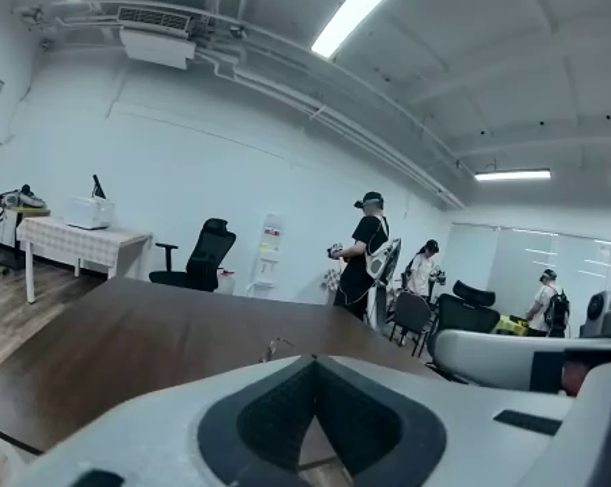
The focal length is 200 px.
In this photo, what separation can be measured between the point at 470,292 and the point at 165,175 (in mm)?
3254

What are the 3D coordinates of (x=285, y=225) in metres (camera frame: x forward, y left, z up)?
(2.792, 0.278, 0.252)

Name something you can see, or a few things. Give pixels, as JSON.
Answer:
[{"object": "glasses", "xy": [277, 349]}]

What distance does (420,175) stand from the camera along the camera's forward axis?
3181 millimetres

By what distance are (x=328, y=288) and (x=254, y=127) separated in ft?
8.32

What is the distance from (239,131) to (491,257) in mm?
4819

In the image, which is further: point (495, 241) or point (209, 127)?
point (495, 241)

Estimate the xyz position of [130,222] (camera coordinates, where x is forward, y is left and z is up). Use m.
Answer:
(2.017, 2.067, 0.272)

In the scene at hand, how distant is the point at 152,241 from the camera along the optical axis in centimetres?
214.4

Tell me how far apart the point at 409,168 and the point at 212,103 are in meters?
3.09

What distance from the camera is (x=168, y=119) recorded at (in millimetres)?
2074

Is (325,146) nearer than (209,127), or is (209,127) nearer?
(209,127)

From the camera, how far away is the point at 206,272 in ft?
5.55

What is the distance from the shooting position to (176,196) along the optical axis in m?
2.22

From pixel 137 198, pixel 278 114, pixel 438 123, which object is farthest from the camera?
pixel 438 123

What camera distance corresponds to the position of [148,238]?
2.10m

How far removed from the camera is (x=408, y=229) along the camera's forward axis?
12.514ft

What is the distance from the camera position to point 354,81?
7.837 ft
